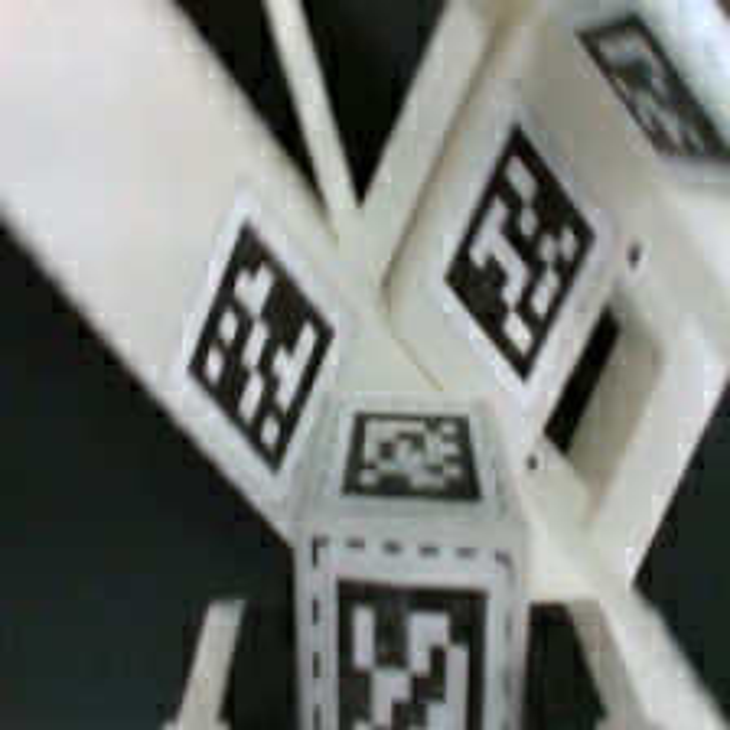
camera-to-spot at <386, 630> distance	0.066 m
further back: the spot at <118, 249> or the spot at <666, 34>	The spot at <118, 249>
the spot at <441, 285> z-depth	0.099 m
depth order the spot at <682, 184> vs the spot at <236, 532> - farther	The spot at <236, 532>
